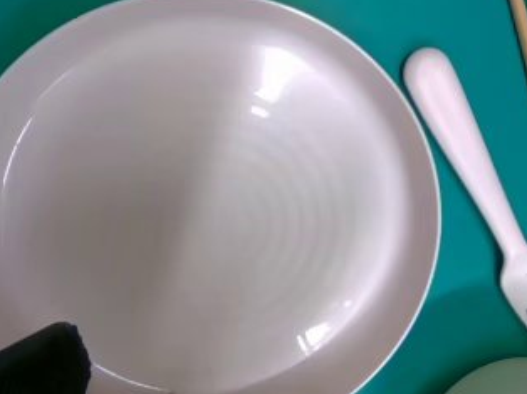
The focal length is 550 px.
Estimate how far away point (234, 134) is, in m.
0.22
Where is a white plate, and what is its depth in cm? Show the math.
Location: (190, 212)
Edge pixels: (11, 67), (378, 366)
Apparent span = sqrt((378 - 11)**2 + (366 - 67)**2) = 473 px
Actual span ~ 18.5 cm
Depth = focal length * actual span / apparent span = 550 * 18.5 / 473 = 21.5 cm
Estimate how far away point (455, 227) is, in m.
0.25
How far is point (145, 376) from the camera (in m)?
0.23
